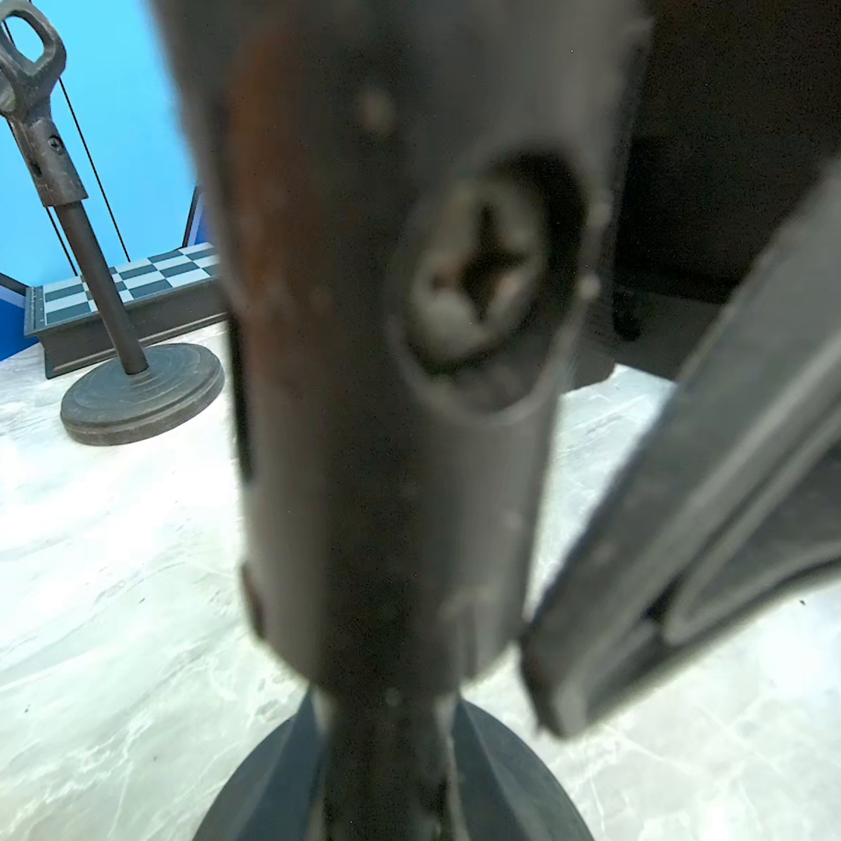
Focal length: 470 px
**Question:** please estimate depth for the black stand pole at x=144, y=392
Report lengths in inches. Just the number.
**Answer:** 12.9

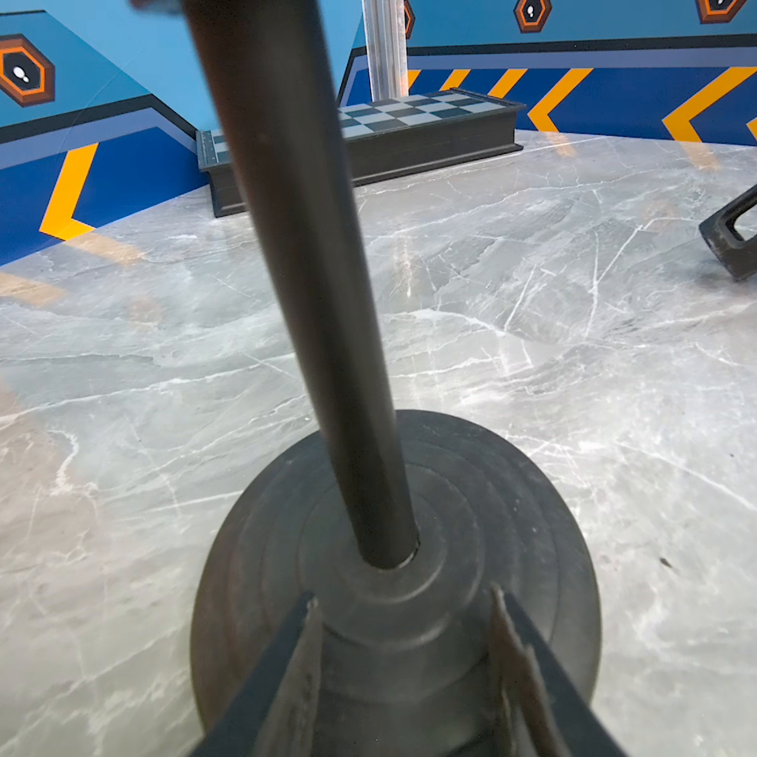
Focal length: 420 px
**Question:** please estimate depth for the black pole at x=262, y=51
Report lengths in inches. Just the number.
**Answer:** 1.7

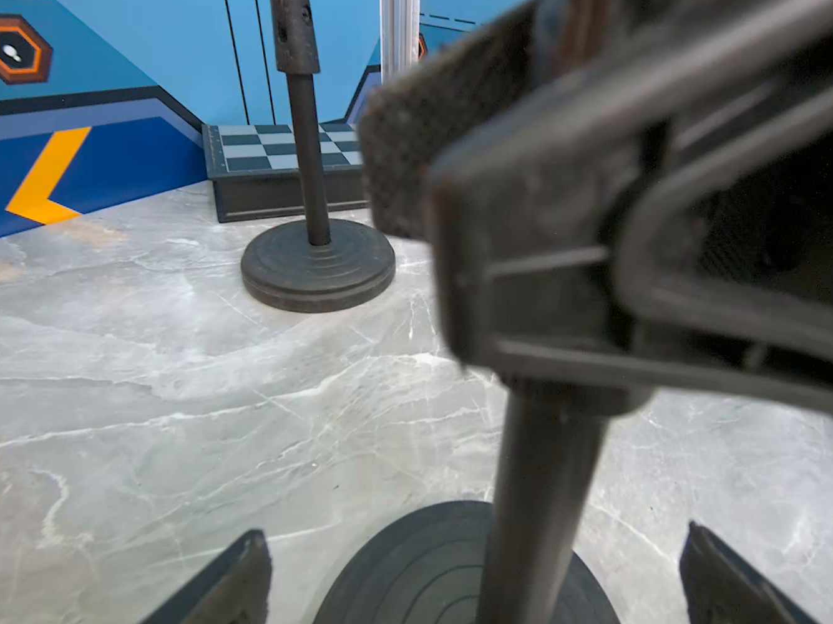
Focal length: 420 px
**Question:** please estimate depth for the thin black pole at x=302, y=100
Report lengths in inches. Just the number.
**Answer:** 10.5

